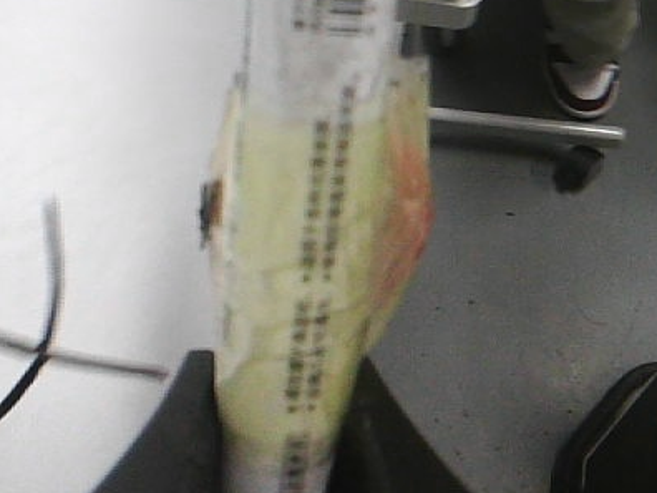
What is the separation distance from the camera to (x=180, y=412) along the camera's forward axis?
9.5cm

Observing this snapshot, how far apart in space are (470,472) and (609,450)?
183 millimetres

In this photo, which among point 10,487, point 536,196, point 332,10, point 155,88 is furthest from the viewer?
point 536,196

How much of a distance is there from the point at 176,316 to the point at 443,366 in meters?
0.890

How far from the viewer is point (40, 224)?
0.207m

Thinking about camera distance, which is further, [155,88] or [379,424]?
[155,88]

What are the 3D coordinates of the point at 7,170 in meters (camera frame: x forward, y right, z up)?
(0.202, -0.081, 0.019)

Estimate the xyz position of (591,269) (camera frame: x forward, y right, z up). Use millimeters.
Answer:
(1124, 349, -29)

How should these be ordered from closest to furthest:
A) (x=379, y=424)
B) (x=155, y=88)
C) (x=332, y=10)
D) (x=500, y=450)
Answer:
1. (x=332, y=10)
2. (x=379, y=424)
3. (x=155, y=88)
4. (x=500, y=450)

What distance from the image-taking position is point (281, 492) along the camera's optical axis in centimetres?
10.0

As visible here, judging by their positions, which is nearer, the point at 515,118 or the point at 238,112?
the point at 238,112

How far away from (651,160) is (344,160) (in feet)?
3.884

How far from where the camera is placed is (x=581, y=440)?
38.51 inches

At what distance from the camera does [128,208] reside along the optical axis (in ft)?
0.743

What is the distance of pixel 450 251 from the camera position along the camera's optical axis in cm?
114.7

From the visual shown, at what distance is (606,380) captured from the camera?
1.073m

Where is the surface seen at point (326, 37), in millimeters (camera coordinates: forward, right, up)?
(75, 0, 19)

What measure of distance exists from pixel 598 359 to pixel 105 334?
3.152ft

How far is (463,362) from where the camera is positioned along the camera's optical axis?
1.093 m

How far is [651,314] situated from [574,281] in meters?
0.099

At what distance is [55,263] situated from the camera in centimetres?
20.9

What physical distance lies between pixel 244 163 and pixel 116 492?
0.034m

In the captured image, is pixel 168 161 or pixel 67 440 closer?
pixel 67 440
